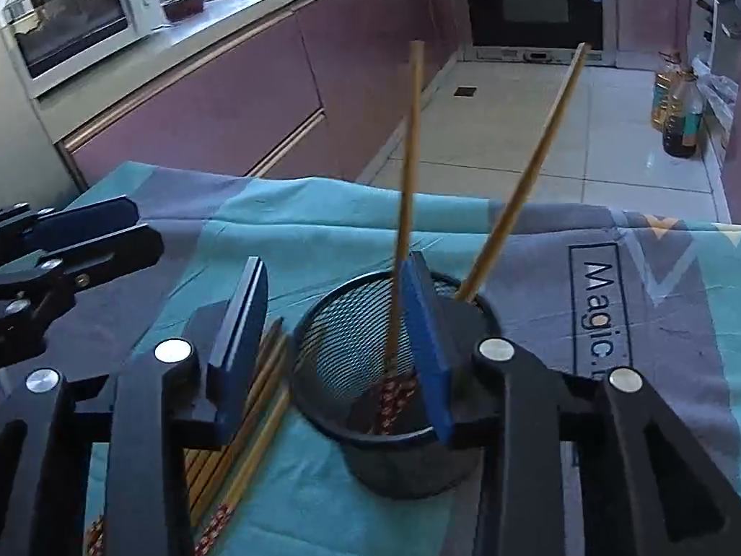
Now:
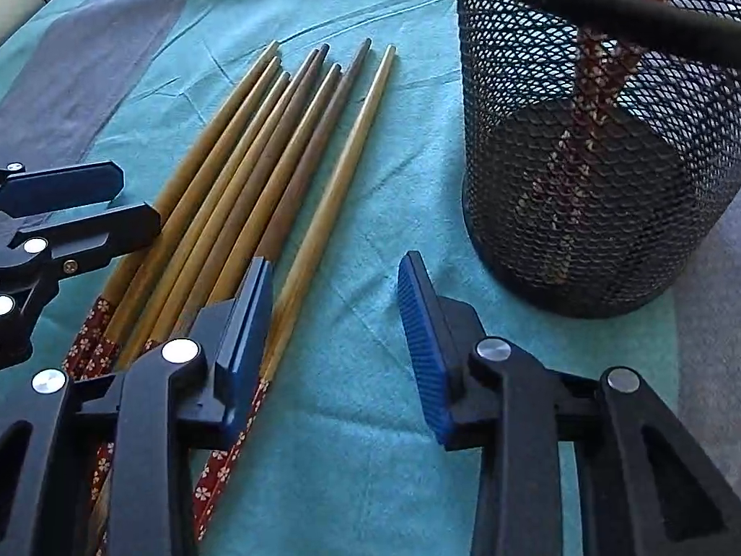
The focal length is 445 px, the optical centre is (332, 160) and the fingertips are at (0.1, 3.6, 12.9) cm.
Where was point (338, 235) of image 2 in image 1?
[276, 442]
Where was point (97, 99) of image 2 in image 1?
[129, 320]
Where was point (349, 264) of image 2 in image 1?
[281, 458]
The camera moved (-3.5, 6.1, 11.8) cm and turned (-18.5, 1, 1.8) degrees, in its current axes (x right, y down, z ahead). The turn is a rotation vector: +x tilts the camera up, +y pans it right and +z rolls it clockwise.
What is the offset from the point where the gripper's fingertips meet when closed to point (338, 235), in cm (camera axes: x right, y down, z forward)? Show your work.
Match in image 1: (276, 442)
Lens distortion: too large to triangulate
Depth ≈ 13.3 cm
Right of the camera = (x − centre x) × depth / focal length = (338 − 332) × 13.3 / 445 = 0.2 cm
Down from the camera = (y − centre y) × depth / focal length = (235 − 160) × 13.3 / 445 = 2.2 cm
Offset = (right, down, depth) − fingertips = (0.2, 2.2, 13.3) − (0.1, 3.6, 12.9) = (0.1, -1.4, 0.4) cm
Between the fingers? maybe
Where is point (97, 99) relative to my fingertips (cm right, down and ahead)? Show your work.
Match in image 1: (129, 320)
Lens distortion: too large to triangulate
Depth ≈ 22.0 cm
Right of the camera ≈ -13.0 cm
Down from the camera ≈ -3.4 cm
Offset = (right, down, depth) − fingertips = (-13.0, -3.4, 22.0) − (0.1, 3.6, 12.9) = (-13.1, -7.0, 9.1) cm
Between the fingers? no
